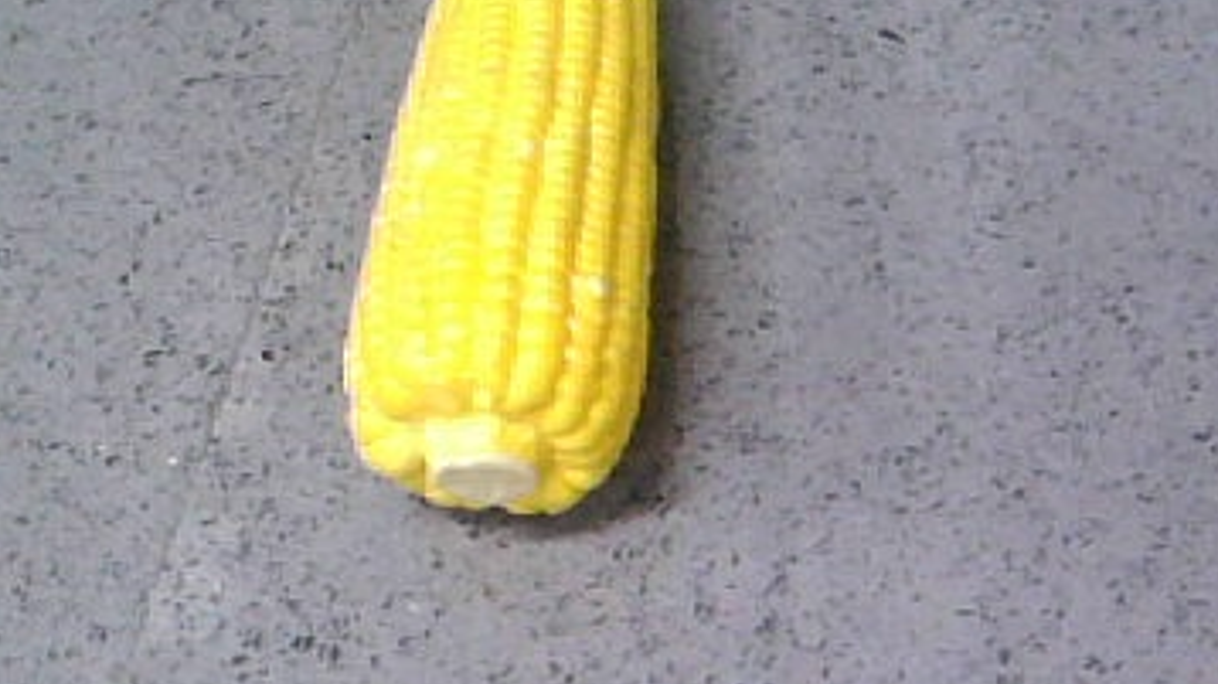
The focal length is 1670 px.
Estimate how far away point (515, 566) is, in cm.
30.2
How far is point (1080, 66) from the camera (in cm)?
37.6
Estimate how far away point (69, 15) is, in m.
0.386
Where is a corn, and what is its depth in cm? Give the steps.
Pixel: (501, 297)
Endpoints: (395, 134), (655, 186)
Apparent span = sqrt((655 - 395)**2 + (186 - 134)**2) = 265 px
Physical span ~ 4.8 cm
Distance from the camera = focal length * physical span / apparent span = 1670 * 4.8 / 265 = 30.2 cm
